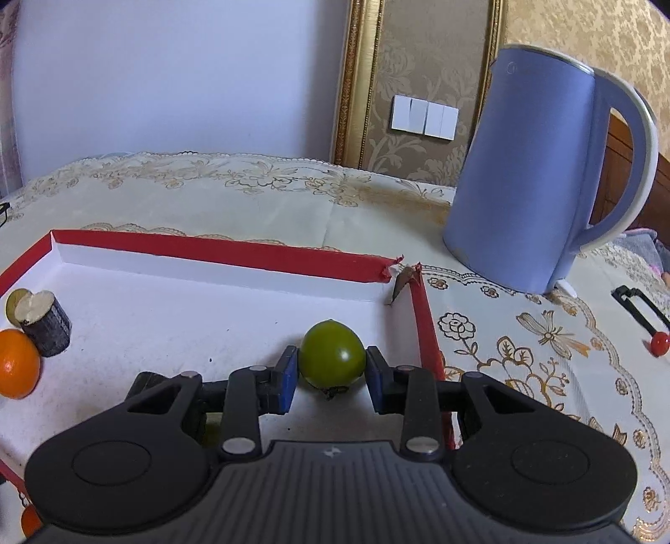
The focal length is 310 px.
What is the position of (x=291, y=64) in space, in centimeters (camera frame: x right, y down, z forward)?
(-10.3, -54.3, 65.4)

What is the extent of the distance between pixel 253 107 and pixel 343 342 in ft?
2.564

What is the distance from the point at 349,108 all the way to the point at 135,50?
647mm

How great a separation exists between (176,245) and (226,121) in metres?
0.678

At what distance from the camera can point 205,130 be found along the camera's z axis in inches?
28.84

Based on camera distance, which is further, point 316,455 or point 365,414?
point 365,414

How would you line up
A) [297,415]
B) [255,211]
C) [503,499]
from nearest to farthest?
[503,499] < [297,415] < [255,211]

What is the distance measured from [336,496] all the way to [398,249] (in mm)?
264

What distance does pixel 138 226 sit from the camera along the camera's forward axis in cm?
28.3

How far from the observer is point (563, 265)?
0.238 metres

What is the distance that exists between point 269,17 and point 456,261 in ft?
2.489

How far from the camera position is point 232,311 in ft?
0.633

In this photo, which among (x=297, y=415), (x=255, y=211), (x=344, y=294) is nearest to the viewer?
(x=297, y=415)

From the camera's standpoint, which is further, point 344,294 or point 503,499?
point 344,294

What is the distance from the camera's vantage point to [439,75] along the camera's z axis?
607 mm

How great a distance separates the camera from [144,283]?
202 mm

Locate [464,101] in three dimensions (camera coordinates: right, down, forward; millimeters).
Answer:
(330, -445, 640)

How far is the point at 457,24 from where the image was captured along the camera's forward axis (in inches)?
20.60

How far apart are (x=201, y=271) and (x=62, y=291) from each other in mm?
128

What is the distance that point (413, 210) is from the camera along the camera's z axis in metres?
0.378

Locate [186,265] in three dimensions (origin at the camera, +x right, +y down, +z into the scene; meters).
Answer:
(-0.103, -0.010, 0.206)

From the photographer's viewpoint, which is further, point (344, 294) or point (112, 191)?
point (112, 191)

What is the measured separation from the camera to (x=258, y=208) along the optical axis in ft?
1.102
